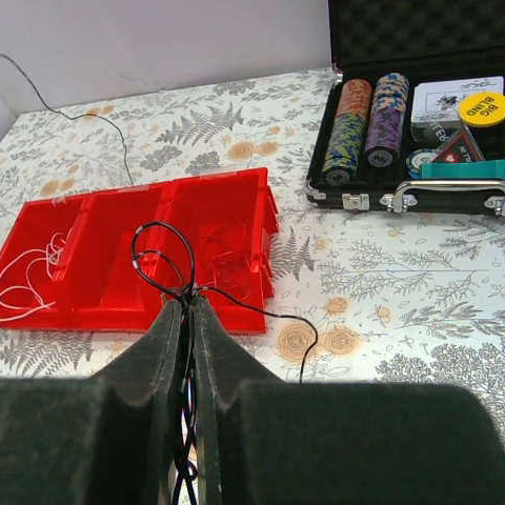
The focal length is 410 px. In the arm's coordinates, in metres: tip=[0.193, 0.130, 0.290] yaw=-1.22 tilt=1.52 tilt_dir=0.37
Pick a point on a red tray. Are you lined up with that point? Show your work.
Red tray: at (223, 213)
Going straight down, the gripper lands at: (307, 457)
Gap right in the image ≈ -0.056 m
Gap up in the image ≈ 0.284 m
Image right, in the arm's axes = (cos(yaw), sin(yaw)) = (cos(-1.22), sin(-1.22)) = (0.344, -0.939)
Image up, in the arm's axes = (-sin(yaw), cos(yaw)) = (0.939, 0.344)
Move = gap right × image right + gap up × image up = -0.056 × (0.344, -0.939) + 0.284 × (0.939, 0.344) = (0.247, 0.150) m
Goal = tip + move = (0.193, 0.130) + (0.247, 0.150) = (0.440, 0.280) m
Length of the move = √(0.247² + 0.150²) = 0.289 m
Lined up (within 0.02 m)? 0.289 ≥ 0.02, so no
